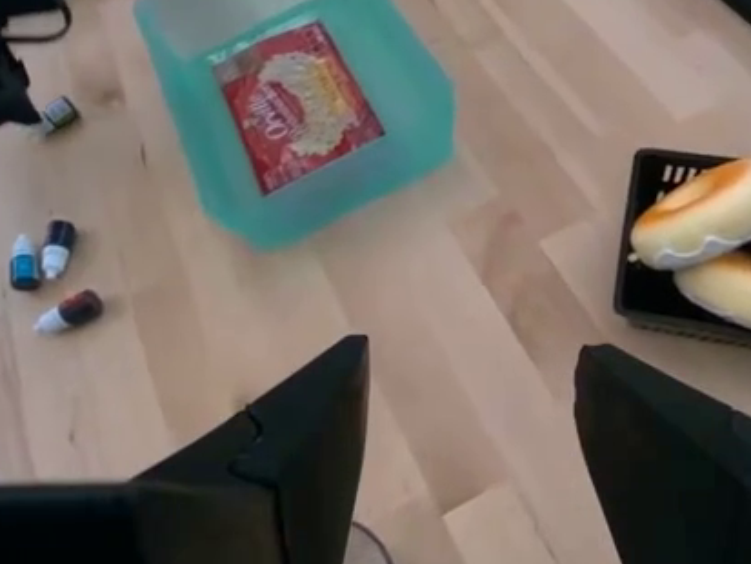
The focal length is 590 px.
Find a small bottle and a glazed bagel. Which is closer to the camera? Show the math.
Small bottle: at (82, 308), depth ≈ 43.0 cm
Glazed bagel: at (717, 211), depth ≈ 30.1 cm
Comparison: 30.1 < 43.0
Answer: glazed bagel
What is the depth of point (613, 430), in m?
0.09
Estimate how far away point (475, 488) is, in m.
0.34
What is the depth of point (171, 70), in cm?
49.2
